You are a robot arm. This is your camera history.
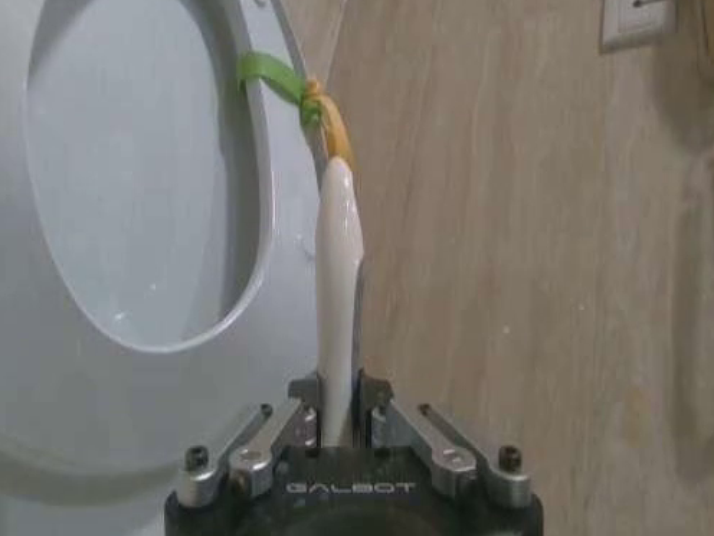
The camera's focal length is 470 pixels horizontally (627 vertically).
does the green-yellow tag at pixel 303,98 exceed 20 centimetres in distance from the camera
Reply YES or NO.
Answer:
YES.
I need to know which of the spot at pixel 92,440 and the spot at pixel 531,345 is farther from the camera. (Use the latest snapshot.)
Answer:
The spot at pixel 531,345.
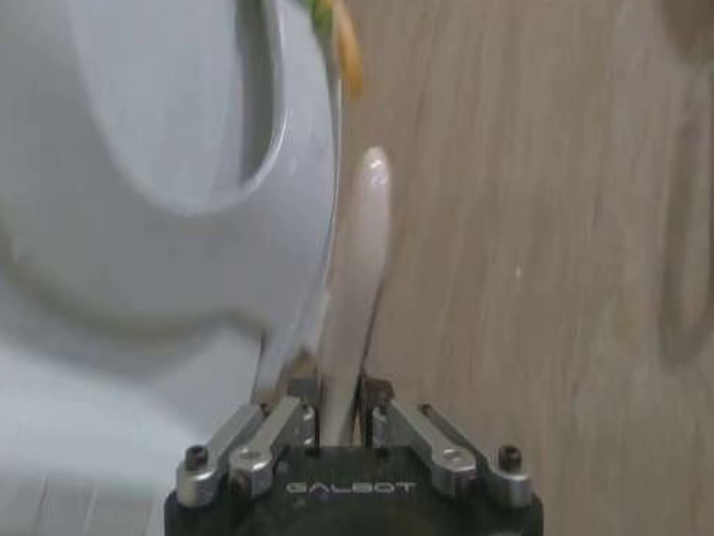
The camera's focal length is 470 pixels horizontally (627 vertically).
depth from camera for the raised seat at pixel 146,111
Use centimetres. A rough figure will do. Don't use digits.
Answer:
Forty centimetres.
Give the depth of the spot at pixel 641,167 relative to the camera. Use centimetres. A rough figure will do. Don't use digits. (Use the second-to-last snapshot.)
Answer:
Sixty-five centimetres.
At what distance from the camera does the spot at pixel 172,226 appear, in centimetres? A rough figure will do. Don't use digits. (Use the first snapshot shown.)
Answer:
Forty-one centimetres.
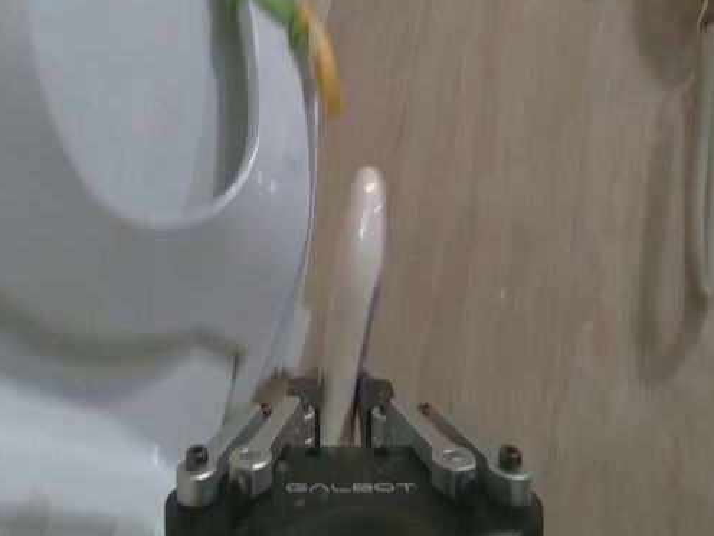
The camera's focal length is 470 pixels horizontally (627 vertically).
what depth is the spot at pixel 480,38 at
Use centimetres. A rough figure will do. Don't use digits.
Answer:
Eighty-four centimetres.
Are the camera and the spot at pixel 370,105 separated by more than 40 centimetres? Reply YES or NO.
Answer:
YES.
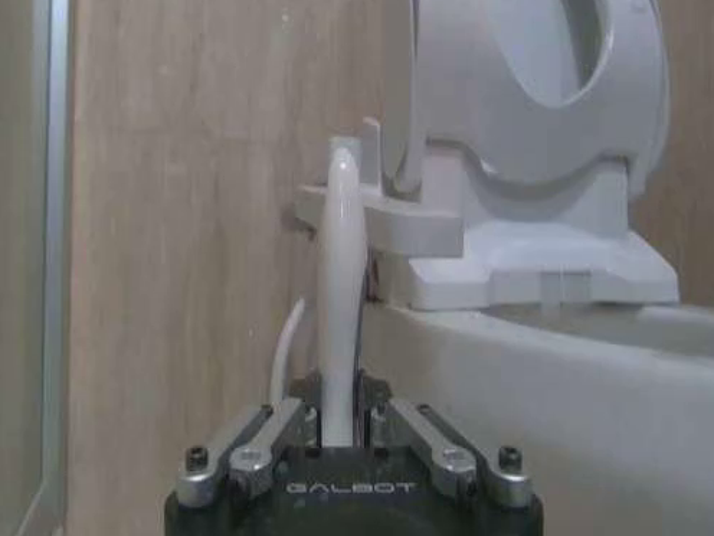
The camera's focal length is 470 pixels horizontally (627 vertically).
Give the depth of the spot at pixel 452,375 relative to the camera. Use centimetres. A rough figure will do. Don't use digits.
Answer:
Forty-three centimetres.
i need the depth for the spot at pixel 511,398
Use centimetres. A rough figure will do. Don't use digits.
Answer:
Thirty-eight centimetres.
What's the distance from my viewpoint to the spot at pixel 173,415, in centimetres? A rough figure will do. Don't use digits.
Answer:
Seventy-seven centimetres.
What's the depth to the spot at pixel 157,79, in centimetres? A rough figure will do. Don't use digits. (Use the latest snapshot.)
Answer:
Seventy-eight centimetres.
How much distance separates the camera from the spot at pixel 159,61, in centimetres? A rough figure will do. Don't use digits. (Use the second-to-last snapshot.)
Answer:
Forty-three centimetres.
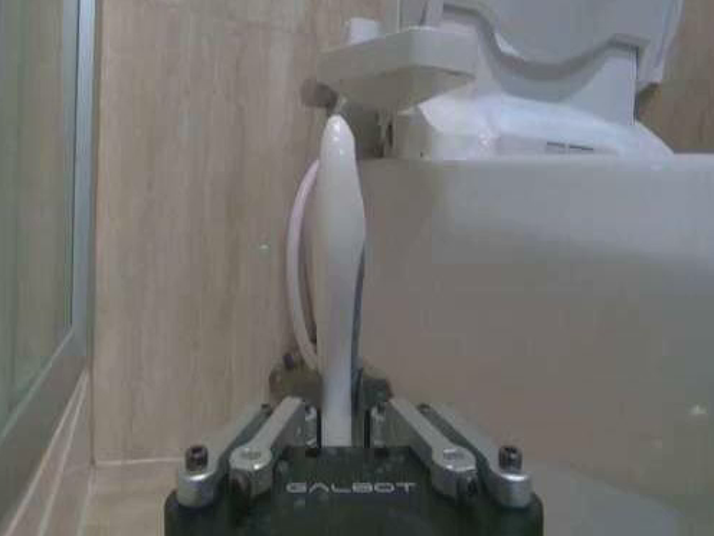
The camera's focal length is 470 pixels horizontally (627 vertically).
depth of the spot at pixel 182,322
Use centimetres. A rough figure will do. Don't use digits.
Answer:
Eighty-one centimetres.
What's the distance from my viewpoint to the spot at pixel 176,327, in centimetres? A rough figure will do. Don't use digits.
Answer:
Eighty-one centimetres.
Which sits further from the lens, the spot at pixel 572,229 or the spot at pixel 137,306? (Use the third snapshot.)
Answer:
The spot at pixel 572,229.
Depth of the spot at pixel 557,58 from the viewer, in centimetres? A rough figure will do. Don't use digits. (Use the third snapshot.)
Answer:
Seventy-four centimetres.
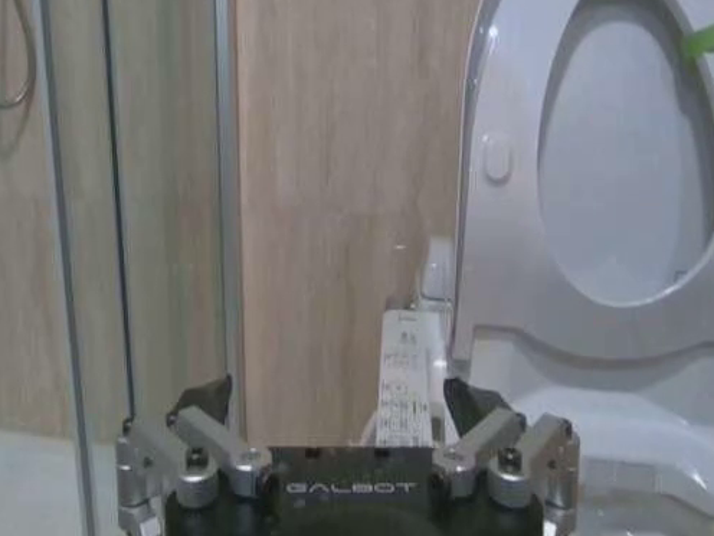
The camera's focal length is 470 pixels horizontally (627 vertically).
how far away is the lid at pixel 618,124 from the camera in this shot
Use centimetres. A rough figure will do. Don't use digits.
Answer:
Sixty-four centimetres.
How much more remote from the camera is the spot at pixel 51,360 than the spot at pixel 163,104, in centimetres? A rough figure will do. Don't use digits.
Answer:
Thirty-two centimetres.
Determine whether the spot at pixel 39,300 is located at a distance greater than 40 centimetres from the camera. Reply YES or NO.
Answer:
YES.
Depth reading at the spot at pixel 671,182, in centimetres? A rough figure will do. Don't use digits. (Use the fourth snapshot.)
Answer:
Ninety-eight centimetres.
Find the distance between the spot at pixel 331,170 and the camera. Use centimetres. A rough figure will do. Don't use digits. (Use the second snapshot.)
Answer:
Fifty centimetres.
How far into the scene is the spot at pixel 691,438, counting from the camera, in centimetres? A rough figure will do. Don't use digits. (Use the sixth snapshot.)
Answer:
Sixty-three centimetres.
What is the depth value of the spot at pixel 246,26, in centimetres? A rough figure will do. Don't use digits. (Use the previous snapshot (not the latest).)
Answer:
Eighty-three centimetres.
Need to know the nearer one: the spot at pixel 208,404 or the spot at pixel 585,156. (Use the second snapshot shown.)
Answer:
The spot at pixel 208,404.
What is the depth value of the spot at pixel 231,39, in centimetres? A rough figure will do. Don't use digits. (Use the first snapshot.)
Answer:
Forty-seven centimetres.
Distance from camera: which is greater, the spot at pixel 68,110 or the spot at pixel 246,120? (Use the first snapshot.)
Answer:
The spot at pixel 246,120.
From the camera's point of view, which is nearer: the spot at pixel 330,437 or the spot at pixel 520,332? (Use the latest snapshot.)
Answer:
The spot at pixel 520,332.
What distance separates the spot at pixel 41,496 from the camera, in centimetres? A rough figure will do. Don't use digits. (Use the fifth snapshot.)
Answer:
Fifty-five centimetres.
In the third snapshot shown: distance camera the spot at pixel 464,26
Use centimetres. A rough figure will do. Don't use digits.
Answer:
Eighty-six centimetres.
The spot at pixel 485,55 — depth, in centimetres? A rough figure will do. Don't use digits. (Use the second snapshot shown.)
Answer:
Eighty-three centimetres.
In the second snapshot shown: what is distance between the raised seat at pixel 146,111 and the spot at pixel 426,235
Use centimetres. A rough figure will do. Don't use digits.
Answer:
Fifty centimetres.
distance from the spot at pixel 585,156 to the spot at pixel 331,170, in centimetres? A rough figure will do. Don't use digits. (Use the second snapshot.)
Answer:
Forty centimetres.
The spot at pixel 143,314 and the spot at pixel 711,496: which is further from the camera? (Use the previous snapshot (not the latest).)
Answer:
The spot at pixel 143,314.
